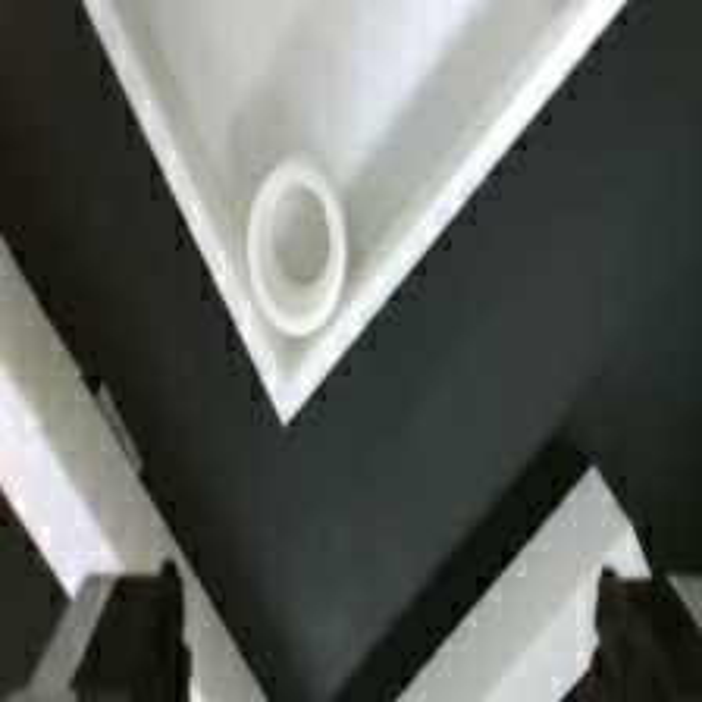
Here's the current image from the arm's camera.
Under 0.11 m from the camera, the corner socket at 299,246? Nope.
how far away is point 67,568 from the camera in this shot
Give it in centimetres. 17.7
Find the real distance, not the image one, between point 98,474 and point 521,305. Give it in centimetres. 16.2
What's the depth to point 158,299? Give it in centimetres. 19.0
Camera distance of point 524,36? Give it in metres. 0.177
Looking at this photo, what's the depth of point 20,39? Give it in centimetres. 17.3
